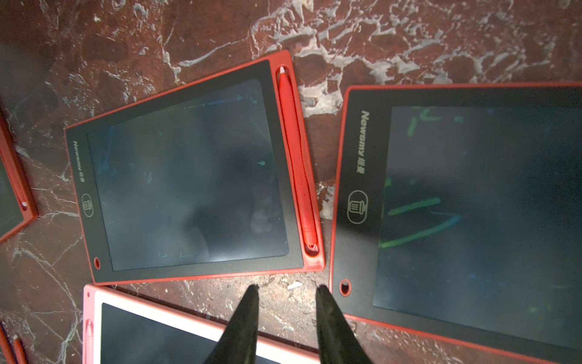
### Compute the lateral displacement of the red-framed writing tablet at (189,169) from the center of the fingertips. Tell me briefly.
7.9 centimeters left, approximately.

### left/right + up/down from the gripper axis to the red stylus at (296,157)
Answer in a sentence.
It's 0.6 centimeters right and 3.6 centimeters up.

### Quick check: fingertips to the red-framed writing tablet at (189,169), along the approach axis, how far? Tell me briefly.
Estimated 8.7 centimeters.

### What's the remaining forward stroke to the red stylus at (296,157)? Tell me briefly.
7.2 centimeters or so.

